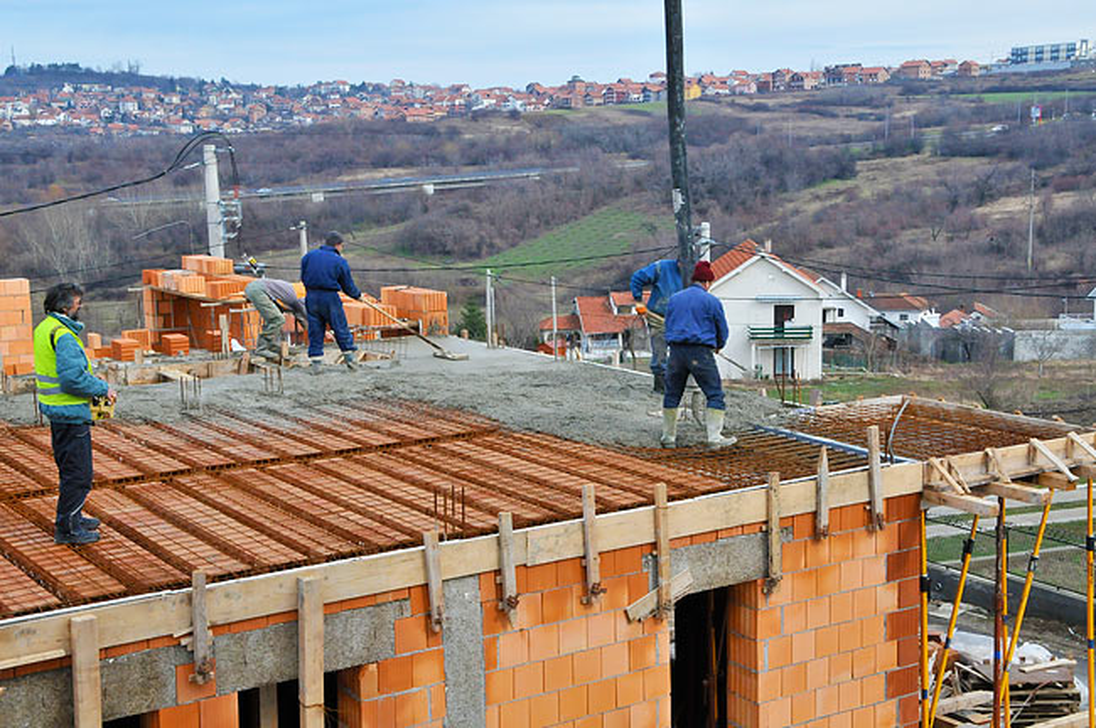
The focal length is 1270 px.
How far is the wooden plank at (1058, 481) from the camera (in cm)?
1015.6
